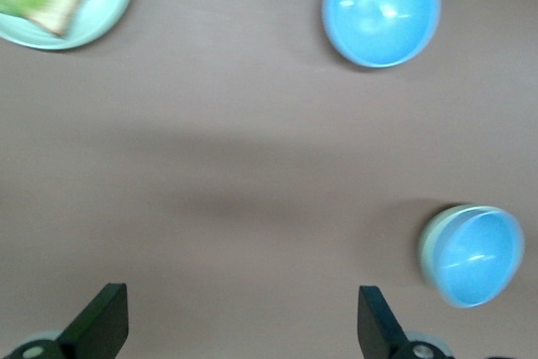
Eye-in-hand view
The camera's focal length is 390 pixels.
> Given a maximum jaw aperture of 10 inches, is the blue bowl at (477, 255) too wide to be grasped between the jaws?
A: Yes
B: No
B: No
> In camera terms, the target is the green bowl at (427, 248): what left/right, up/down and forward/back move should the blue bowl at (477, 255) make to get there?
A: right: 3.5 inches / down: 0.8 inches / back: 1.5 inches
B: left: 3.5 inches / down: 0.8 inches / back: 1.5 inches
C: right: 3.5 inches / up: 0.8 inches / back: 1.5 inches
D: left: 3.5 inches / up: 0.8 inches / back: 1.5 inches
D: left: 3.5 inches / up: 0.8 inches / back: 1.5 inches
